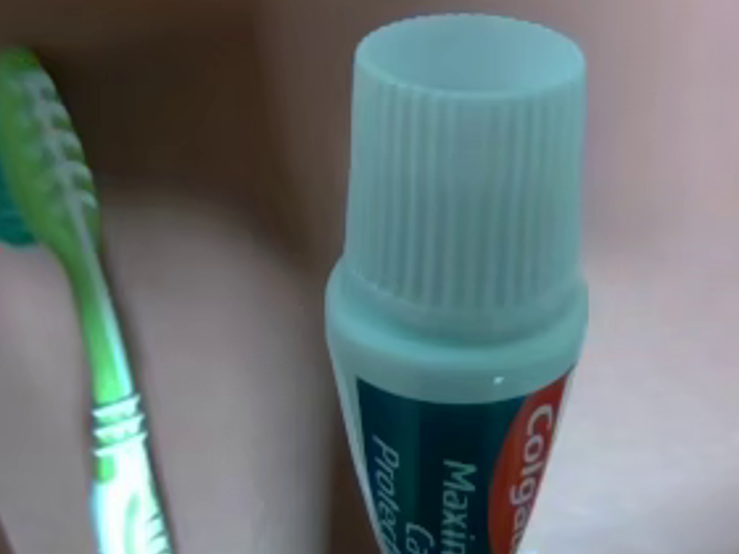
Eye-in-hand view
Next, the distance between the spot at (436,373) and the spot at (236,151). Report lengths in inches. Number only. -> 4
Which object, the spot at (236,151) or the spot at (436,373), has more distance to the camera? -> spot at (236,151)
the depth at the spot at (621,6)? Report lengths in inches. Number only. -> 6
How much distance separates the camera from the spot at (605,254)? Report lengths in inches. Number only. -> 6
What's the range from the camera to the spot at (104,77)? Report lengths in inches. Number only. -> 6
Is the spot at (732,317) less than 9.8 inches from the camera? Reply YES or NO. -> YES
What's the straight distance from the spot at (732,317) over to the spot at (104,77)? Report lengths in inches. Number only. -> 5
